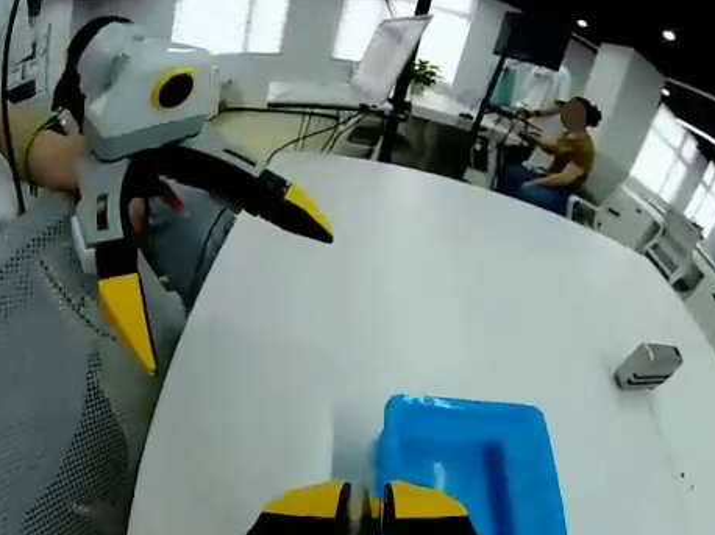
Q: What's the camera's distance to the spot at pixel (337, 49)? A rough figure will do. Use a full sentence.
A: The range from the camera to the spot at pixel (337, 49) is 3.2 m.
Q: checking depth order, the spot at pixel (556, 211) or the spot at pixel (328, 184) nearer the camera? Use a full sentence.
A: In the comparison between the spot at pixel (556, 211) and the spot at pixel (328, 184), the closer to the camera is the spot at pixel (328, 184).
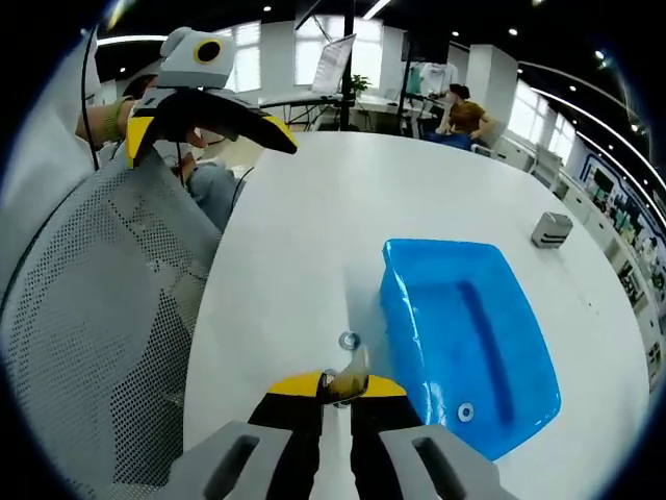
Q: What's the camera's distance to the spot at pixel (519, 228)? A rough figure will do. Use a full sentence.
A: The range from the camera to the spot at pixel (519, 228) is 0.3 m.
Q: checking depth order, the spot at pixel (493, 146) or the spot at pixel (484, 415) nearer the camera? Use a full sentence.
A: In the comparison between the spot at pixel (493, 146) and the spot at pixel (484, 415), the closer to the camera is the spot at pixel (484, 415).
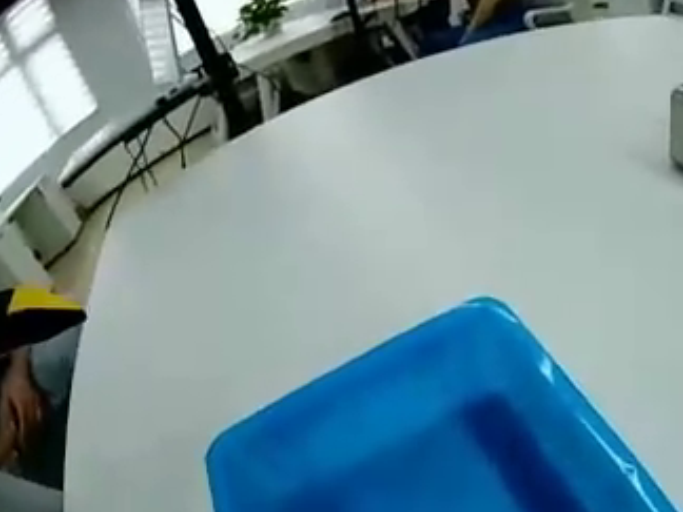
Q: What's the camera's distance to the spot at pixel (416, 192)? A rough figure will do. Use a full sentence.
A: The range from the camera to the spot at pixel (416, 192) is 0.3 m.
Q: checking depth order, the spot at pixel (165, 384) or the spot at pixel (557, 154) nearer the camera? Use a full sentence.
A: In the comparison between the spot at pixel (165, 384) and the spot at pixel (557, 154), the closer to the camera is the spot at pixel (165, 384).
